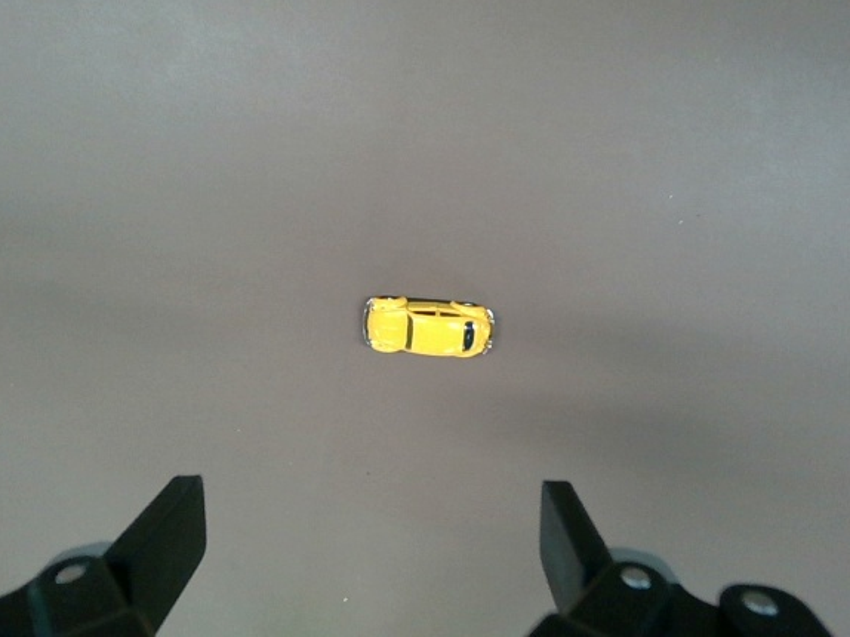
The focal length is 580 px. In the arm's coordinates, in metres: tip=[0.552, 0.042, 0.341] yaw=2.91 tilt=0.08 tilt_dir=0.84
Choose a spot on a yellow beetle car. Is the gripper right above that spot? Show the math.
Yellow beetle car: at (430, 328)
Where the gripper would land: (413, 280)
Error right in the image ≈ 0.015 m
Error up in the image ≈ -0.033 m
Image right, in the arm's axes = (cos(yaw), sin(yaw)) = (cos(2.91), sin(2.91)) = (-0.973, 0.230)
Image up, in the arm's axes = (-sin(yaw), cos(yaw)) = (-0.230, -0.973)
Move = error right * image right + error up * image up = 0.015 * (-0.973, 0.230) + (-0.033) * (-0.230, -0.973) = (-0.007, 0.036) m
Target = tip + move = (0.552, 0.042) + (-0.007, 0.036) = (0.545, 0.078) m
Distance to move = sqrt((-0.007)^2 + 0.036^2) = 0.037 m
Lined up (within 0.02 m)? 0.037 >= 0.02, so no
